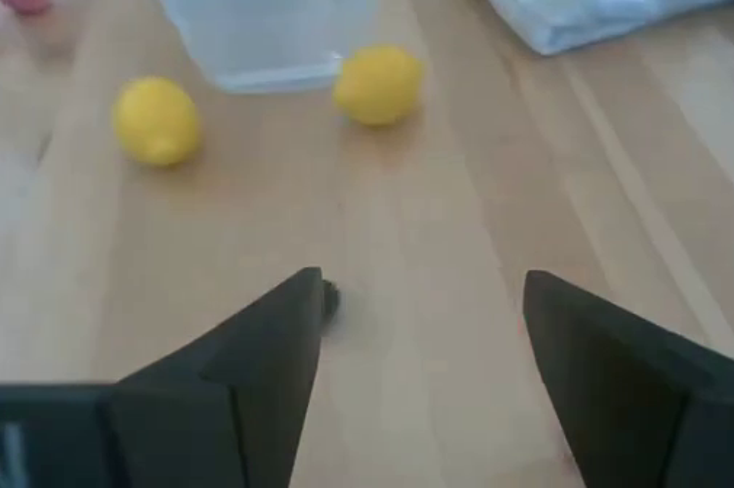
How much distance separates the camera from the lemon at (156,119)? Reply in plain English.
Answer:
The camera depth at the lemon at (156,119) is 238 mm.
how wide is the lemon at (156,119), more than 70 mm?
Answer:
Nope
